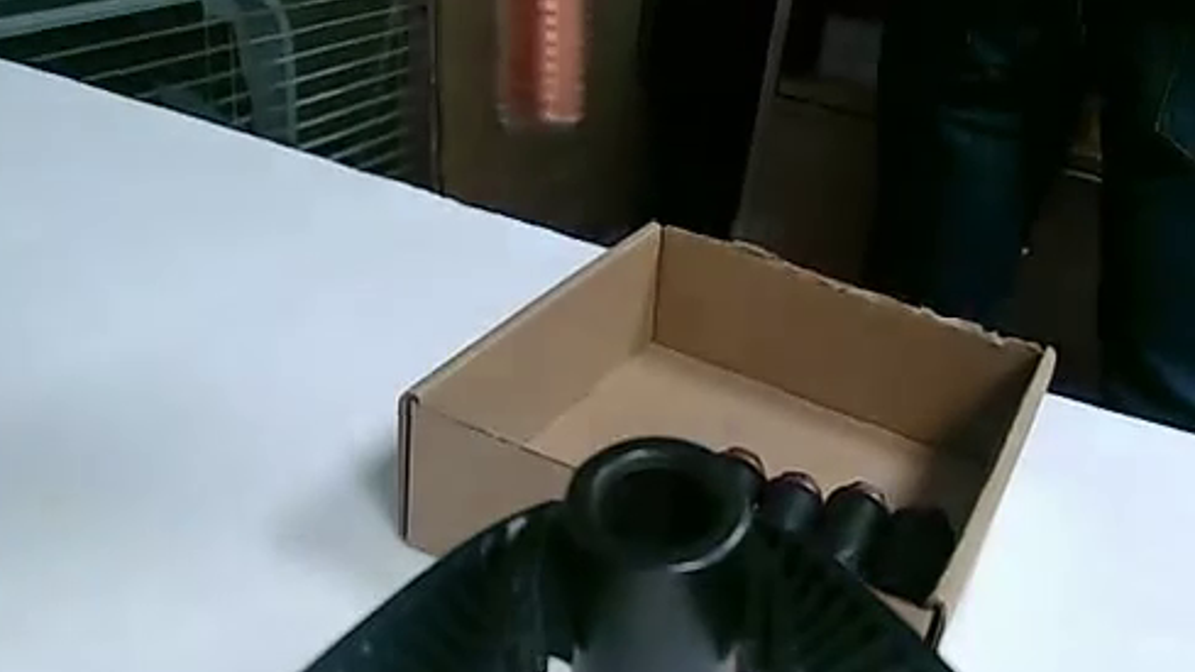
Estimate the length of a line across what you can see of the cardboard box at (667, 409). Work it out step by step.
Real size ≈ 16.2 cm
Edge pixels: (436, 372), (1012, 466)
Apparent size = √((1012 − 436)² + (466 − 372)²) = 584 px
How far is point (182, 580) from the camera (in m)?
0.29
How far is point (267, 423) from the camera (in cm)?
35.8
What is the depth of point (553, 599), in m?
0.12
